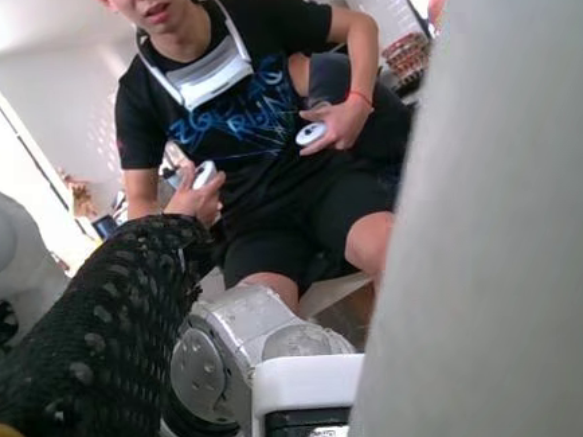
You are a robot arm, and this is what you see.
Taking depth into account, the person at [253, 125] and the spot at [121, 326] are 93.0 centimetres apart.
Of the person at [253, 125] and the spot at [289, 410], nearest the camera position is the spot at [289, 410].
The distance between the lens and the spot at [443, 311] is 9.3 centimetres.
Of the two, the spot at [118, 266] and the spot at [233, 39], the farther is the spot at [233, 39].
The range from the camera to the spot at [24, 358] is 6.6 centimetres.
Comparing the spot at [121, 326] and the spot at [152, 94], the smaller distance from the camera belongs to the spot at [121, 326].
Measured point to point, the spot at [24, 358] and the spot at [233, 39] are 96.8 centimetres apart.
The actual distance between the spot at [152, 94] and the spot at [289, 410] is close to 93.3 centimetres.
